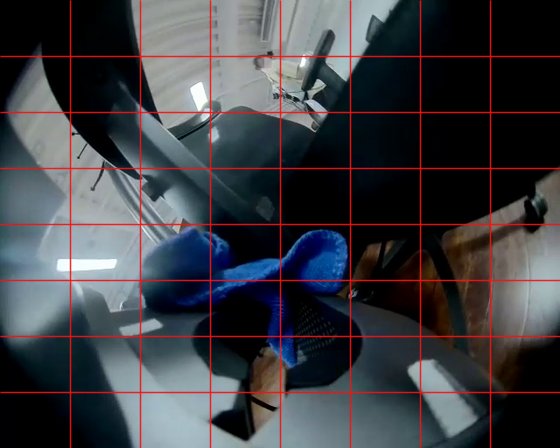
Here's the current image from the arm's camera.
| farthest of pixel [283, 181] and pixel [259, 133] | pixel [259, 133] |
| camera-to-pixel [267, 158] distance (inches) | 14.2 |
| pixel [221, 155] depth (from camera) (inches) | 14.0 |
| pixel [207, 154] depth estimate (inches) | 14.0 |
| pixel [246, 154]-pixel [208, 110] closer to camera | pixel [246, 154] |
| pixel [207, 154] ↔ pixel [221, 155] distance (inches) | 2.0 |
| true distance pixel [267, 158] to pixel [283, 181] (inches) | 3.7 |
